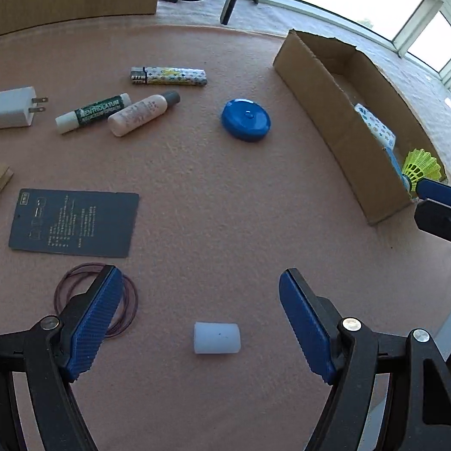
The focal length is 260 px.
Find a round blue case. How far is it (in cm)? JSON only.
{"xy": [246, 120], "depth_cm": 24.3}
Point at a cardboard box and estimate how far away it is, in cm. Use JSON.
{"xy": [333, 120], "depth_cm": 25.9}
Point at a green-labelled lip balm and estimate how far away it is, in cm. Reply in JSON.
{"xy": [94, 113], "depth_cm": 20.7}
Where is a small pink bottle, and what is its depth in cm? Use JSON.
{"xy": [141, 113], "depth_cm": 21.3}
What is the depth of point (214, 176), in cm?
22.2
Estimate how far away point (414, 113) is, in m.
0.425
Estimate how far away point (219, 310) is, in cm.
17.4
